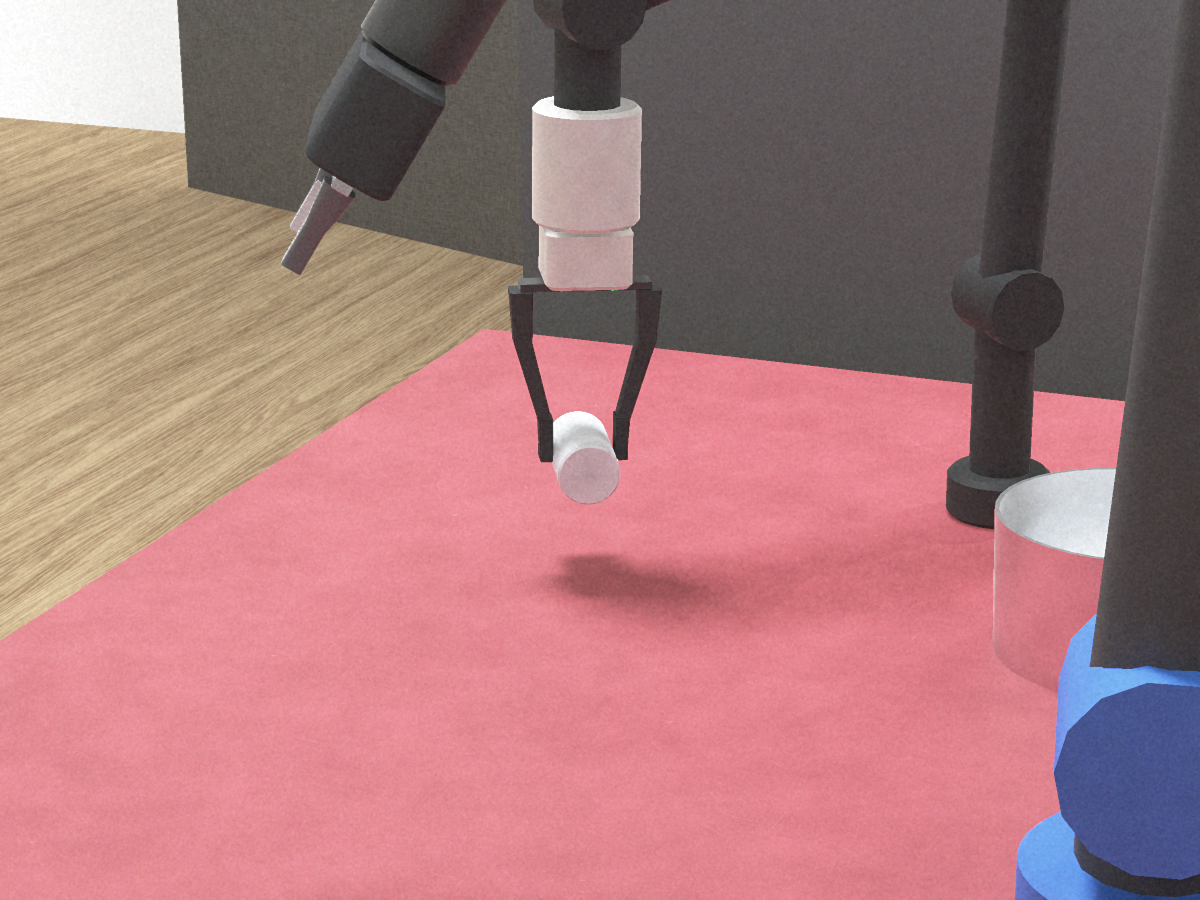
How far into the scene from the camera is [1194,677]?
128.0 cm

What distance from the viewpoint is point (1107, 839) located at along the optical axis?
130.5 cm

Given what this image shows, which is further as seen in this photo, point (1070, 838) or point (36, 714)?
point (36, 714)

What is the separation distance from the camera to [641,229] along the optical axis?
2.436m

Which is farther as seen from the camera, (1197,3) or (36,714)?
(36,714)

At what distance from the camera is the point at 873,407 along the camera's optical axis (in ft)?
7.144

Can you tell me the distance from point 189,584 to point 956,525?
555 mm

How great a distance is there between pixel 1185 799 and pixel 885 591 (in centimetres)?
52.5

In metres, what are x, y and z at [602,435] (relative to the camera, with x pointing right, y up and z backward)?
(0.002, 0.010, -1.805)

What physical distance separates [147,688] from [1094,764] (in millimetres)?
645

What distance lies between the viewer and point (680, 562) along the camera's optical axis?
185.5 centimetres

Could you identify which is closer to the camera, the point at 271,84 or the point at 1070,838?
the point at 1070,838

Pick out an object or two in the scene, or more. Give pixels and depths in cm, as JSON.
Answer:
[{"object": "cylinder", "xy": [584, 458], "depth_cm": 177.4}]

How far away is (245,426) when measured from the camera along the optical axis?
16.099ft

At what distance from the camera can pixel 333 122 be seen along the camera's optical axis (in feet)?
4.145

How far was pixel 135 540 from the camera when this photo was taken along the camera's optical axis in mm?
4358

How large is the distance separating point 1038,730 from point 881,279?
2.733 ft

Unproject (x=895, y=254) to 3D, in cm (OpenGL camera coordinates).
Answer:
(26.4, 17.5, -234.8)
